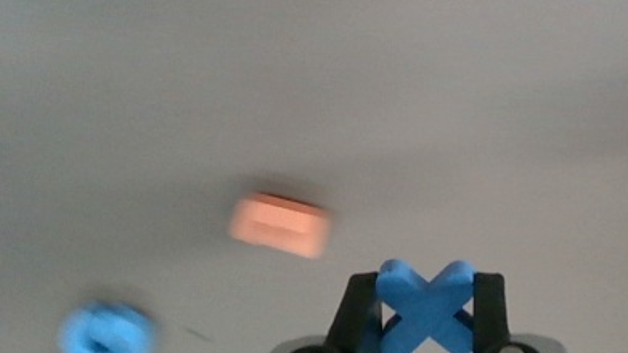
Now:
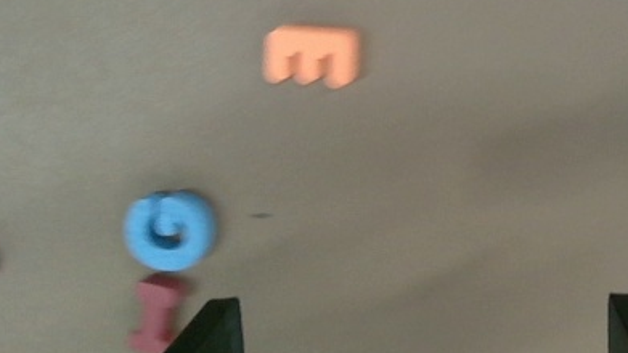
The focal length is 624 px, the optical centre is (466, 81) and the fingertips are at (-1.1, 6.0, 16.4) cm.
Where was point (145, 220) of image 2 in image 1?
[84, 329]
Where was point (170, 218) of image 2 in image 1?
[110, 331]
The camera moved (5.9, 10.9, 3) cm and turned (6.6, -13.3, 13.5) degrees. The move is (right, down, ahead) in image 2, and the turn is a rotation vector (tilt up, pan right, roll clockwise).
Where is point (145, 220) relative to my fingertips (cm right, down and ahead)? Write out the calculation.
Match in image 1: (84, 329)
Lens distortion: small
Corrected for the turn = (84, 329) rotated by (-6.6, 13.3, -13.5) degrees = (315, 452)
Disparity in y = 452 - 220 = 232 px
Pixels from centre = 452 - 81 = 371 px
Depth = (focal length · move down - pixels from centre · move ahead) / disparity = (624 · 10.9 - 371 · 3) / 232 = (6801.6 - 1113) / 232 = 5688.6 / 232 = 24.5 cm
Right of the camera = (x - centre x) · depth / focal length = (145 - 466) · 24.5 / 624 = -12.6 cm
Down from the camera = (y - centre y) · depth / focal length = (220 - 81) · 24.5 / 624 = 5.5 cm
From the fingertips = (right, down, depth) - fingertips = (-12.6, 5.5, 24.5) - (-1.1, 6.0, 16.4) = (-11.5, -0.5, 8.1) cm
Would the fingertips close on that exact spot? no
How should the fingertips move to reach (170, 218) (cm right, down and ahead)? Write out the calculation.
Match in image 1: (110, 331)
Lens distortion: small
Corrected for the turn = (110, 331) rotated by (-6.6, 13.3, -13.5) degrees = (338, 451)
Disparity in y = 451 - 218 = 233 px
Pixels from centre = 451 - 81 = 370 px
Depth = (focal length · move down - pixels from centre · move ahead) / disparity = (624 · 10.9 - 370 · 3) / 233 = (6801.6 - 1110) / 233 = 5691.6 / 233 = 24.4 cm
Right of the camera = (x - centre x) · depth / focal length = (170 - 466) · 24.4 / 624 = -11.6 cm
Down from the camera = (y - centre y) · depth / focal length = (218 - 81) · 24.4 / 624 = 5.4 cm
From the fingertips = (right, down, depth) - fingertips = (-11.6, 5.4, 24.4) - (-1.1, 6.0, 16.4) = (-10.5, -0.6, 8.0) cm
Would the fingertips close on that exact spot? no
